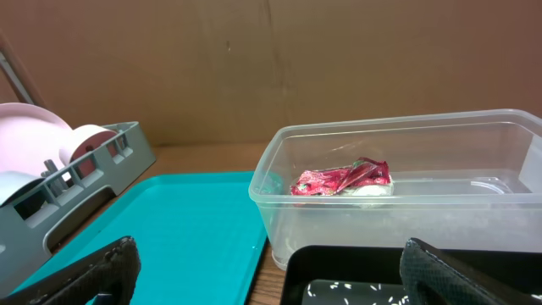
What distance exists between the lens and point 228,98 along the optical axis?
0.642 m

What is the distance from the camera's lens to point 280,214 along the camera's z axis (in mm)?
277

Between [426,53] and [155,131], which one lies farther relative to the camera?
[155,131]

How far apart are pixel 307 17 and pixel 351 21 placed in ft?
0.267

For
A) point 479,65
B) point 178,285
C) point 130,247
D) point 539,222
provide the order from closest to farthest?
point 130,247 < point 539,222 < point 178,285 < point 479,65

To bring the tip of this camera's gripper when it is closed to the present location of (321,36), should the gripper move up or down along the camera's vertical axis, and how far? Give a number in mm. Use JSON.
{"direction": "up", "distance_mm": 256}

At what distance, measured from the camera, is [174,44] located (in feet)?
2.021

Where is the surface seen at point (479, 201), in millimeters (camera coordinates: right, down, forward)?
(169, 40, 217)

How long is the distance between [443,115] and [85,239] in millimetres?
555

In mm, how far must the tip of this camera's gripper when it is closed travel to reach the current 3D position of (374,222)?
191

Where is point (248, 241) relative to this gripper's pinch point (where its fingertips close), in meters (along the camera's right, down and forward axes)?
(-0.026, 0.085, 0.269)

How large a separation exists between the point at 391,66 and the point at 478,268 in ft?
1.263

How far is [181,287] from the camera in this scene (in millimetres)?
316

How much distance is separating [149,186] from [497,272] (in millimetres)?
539

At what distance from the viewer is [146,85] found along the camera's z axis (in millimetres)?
693

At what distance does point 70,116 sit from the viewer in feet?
2.720

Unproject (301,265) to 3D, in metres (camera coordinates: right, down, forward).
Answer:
(0.034, 0.118, 0.283)

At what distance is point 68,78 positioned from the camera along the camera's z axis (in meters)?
0.756

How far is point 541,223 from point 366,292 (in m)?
0.156

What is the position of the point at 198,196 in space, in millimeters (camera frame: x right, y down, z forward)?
(-125, 80, 493)

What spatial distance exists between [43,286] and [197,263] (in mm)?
308

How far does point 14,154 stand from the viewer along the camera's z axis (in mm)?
528

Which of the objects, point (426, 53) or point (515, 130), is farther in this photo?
point (426, 53)

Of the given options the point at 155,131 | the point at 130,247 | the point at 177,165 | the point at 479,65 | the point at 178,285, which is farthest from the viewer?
the point at 155,131

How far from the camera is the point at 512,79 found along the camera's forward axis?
18.51 inches

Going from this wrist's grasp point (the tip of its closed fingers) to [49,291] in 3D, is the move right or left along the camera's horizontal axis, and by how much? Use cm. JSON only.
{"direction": "left", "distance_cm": 4.7}

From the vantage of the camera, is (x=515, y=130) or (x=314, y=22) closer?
(x=515, y=130)
